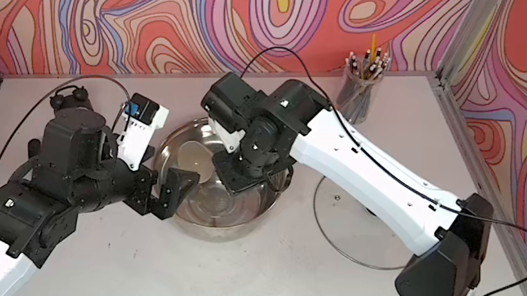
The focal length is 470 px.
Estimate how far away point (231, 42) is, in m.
1.192
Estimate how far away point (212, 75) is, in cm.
126.8
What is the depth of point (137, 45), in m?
1.192
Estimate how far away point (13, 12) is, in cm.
111.7
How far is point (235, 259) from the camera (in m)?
0.913
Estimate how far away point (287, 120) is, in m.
0.541
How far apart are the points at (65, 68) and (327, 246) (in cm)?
78.5
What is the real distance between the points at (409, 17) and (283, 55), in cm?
30.9
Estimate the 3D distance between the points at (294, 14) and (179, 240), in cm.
59.6
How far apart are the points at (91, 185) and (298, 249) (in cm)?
52.2
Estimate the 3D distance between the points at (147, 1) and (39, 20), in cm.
26.9
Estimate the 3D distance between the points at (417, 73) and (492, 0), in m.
0.258
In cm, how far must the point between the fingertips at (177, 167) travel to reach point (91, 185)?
16.8
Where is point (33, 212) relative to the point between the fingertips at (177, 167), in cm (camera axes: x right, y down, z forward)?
-13.5, 2.2, -22.2
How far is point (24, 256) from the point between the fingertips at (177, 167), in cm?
28.1
